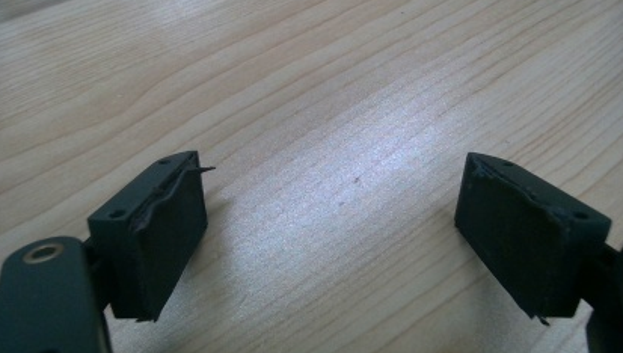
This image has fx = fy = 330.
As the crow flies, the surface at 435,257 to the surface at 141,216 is 0.08 metres.
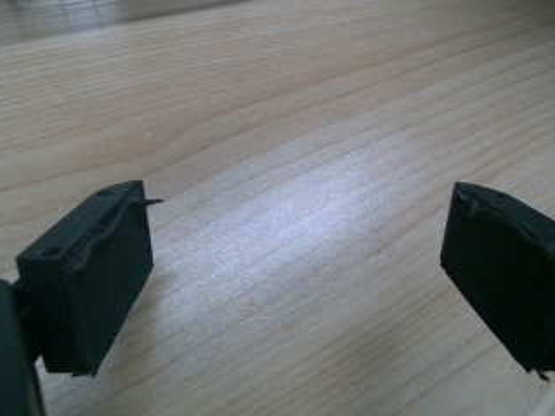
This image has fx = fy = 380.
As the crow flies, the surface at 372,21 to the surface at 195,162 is 0.13 metres.
